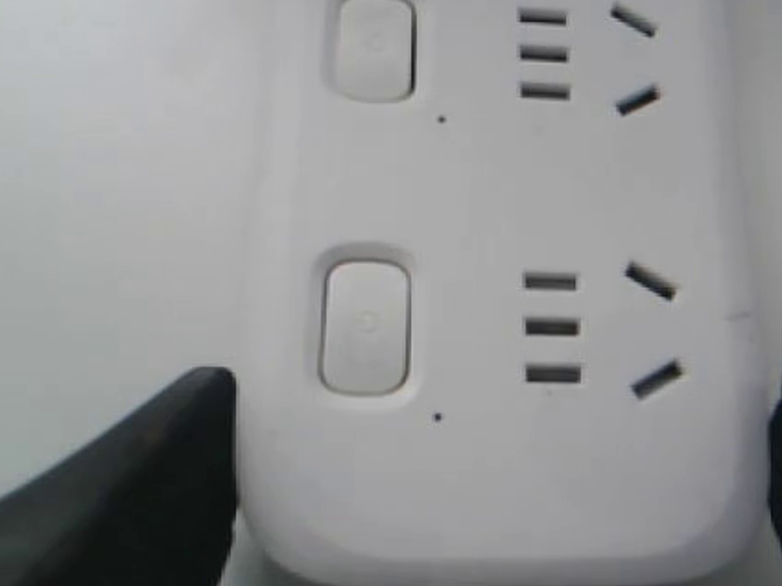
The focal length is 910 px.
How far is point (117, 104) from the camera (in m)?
0.153
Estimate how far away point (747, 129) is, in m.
0.170
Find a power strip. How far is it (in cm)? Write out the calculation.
Pixel: (504, 380)
Endpoints: (259, 206), (738, 206)
Span in the image = 738 − 259 = 479 px
True span ≈ 6.8 cm
Distance = focal length × true span / span in the image = 910 × 6.8 / 479 = 12.9 cm
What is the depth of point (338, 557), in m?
0.109
